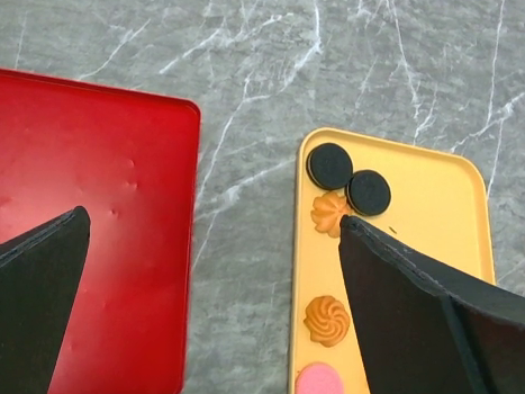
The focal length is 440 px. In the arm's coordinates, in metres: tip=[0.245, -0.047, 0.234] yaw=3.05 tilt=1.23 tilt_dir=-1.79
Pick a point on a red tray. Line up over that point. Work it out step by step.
Red tray: at (33, 148)
Where the gripper would land: (135, 277)
Offset right in the picture ~ -0.089 m
Offset up in the picture ~ 0.099 m
Picture right, in the arm's axes = (cos(yaw), sin(yaw)) = (cos(3.05), sin(3.05)) = (-0.996, 0.091)
Picture up, in the arm's axes = (-sin(yaw), cos(yaw)) = (-0.091, -0.996)
Move = offset right * picture right + offset up * picture up = -0.089 * (-0.996, 0.091) + 0.099 * (-0.091, -0.996) = (0.080, -0.107) m
Goal = tip + move = (0.245, -0.047) + (0.080, -0.107) = (0.325, -0.154) m
Length of the move = sqrt(0.080**2 + (-0.107)**2) = 0.134 m
Already lined up (within 0.02 m)? 0.134 >= 0.02, so no
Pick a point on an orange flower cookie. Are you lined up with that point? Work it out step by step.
Orange flower cookie: at (329, 206)
Where the gripper would land: (135, 277)
Offset right in the picture ~ 0.172 m
Offset up in the picture ~ 0.071 m
Picture right, in the arm's axes = (cos(yaw), sin(yaw)) = (cos(3.05), sin(3.05)) = (-0.996, 0.091)
Picture up, in the arm's axes = (-sin(yaw), cos(yaw)) = (-0.091, -0.996)
Move = offset right * picture right + offset up * picture up = 0.172 * (-0.996, 0.091) + 0.071 * (-0.091, -0.996) = (-0.178, -0.055) m
Goal = tip + move = (0.245, -0.047) + (-0.178, -0.055) = (0.067, -0.102) m
Length of the move = sqrt((-0.178)**2 + (-0.055)**2) = 0.186 m
Lined up (within 0.02 m)? 0.186 >= 0.02, so no
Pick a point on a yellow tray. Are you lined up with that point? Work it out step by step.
Yellow tray: at (437, 215)
Where the gripper would land: (135, 277)
Offset right in the picture ~ 0.303 m
Offset up in the picture ~ 0.073 m
Picture right, in the arm's axes = (cos(yaw), sin(yaw)) = (cos(3.05), sin(3.05)) = (-0.996, 0.091)
Picture up, in the arm's axes = (-sin(yaw), cos(yaw)) = (-0.091, -0.996)
Move = offset right * picture right + offset up * picture up = 0.303 * (-0.996, 0.091) + 0.073 * (-0.091, -0.996) = (-0.308, -0.045) m
Goal = tip + move = (0.245, -0.047) + (-0.308, -0.045) = (-0.063, -0.092) m
Length of the move = sqrt((-0.308)**2 + (-0.045)**2) = 0.311 m
Lined up (within 0.02 m)? 0.311 >= 0.02, so no
